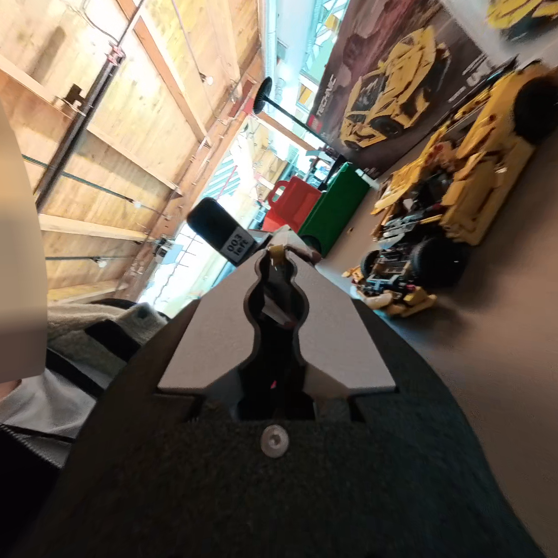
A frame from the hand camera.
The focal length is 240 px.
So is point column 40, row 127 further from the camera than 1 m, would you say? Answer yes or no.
yes
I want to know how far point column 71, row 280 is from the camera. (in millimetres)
roughly 4120 mm
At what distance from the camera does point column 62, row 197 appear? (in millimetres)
roughly 3058 mm
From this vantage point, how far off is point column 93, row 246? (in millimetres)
roughly 4081 mm
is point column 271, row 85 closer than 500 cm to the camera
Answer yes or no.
yes
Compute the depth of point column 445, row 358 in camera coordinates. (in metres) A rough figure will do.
roughly 0.18 m
